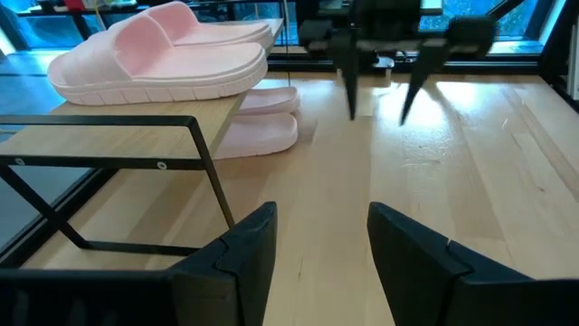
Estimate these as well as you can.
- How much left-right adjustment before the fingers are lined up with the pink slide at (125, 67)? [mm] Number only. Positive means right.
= -168
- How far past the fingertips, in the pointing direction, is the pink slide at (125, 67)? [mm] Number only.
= 193
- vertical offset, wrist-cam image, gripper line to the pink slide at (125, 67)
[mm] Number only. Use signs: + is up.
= +49
